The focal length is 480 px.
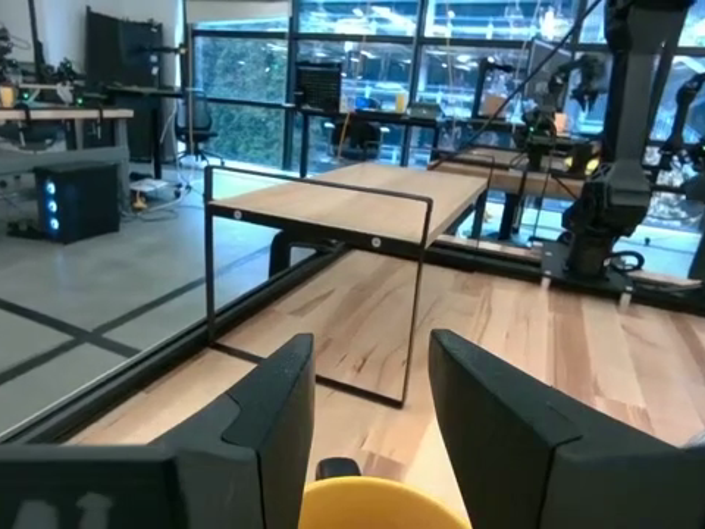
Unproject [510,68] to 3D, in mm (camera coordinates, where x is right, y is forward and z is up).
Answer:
(1028, 3171, 1282)

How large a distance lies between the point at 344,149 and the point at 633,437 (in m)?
3.76

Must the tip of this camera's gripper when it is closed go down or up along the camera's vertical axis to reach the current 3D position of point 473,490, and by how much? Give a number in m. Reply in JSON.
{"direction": "down", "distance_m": 0.019}

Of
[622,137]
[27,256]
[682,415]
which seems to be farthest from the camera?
[27,256]

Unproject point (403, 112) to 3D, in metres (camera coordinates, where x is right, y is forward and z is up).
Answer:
(0.368, 3.541, 1.119)

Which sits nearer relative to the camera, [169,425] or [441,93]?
[169,425]

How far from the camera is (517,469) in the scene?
68 mm

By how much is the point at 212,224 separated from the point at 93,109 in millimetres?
3346

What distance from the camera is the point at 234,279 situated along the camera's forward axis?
252.8 centimetres

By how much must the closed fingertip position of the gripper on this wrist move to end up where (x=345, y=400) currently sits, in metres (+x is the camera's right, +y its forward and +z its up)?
(-0.010, 0.300, -0.097)

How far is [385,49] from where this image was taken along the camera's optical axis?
12.170 feet

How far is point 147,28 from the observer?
362.1 cm

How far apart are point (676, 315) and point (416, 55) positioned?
3418 millimetres

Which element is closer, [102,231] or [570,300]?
[570,300]

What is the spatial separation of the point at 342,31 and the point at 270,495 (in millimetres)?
4155

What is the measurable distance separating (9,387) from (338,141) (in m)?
2.76

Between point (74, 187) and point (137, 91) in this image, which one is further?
point (137, 91)

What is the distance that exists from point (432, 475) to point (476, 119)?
3.27 meters

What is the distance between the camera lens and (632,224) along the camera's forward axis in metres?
0.67

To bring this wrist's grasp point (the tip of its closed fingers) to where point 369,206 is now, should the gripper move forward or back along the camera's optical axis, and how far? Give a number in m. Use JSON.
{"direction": "forward", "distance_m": 0.344}

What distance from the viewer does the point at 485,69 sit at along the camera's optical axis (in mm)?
3352

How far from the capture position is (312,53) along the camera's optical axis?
3.87 meters

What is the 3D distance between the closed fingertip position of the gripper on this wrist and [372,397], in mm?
322

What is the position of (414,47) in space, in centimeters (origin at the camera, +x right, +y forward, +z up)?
(46.9, 364.8, 164.4)

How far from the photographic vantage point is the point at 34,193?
9.731 ft

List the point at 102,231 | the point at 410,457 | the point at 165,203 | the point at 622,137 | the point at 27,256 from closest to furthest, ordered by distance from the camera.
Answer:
the point at 410,457
the point at 622,137
the point at 27,256
the point at 102,231
the point at 165,203

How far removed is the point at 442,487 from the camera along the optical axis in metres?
0.33
